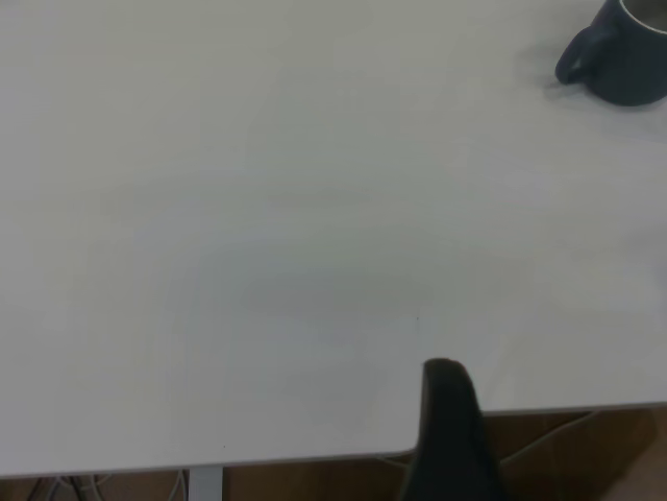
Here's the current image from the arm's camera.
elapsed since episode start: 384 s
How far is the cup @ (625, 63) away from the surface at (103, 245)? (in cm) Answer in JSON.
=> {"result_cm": 44.1}
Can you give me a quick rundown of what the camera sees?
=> A mostly bare white tabletop fills the view, with a dark mug partly cut off at the top right. A dark, blurry finger-like shape, probably part of the gripper, pokes in from the bottom. Below the table edge there's a brown floor with some cables.
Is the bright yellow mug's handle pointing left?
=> Handle points left, but the mug is dark, not yellow.
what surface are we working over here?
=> It's a plain white tabletop.
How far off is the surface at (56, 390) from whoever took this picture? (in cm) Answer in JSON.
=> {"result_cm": 46.1}
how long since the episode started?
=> It's been 384 s since the episode started.
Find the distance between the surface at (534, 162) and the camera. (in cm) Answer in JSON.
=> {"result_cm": 54.8}
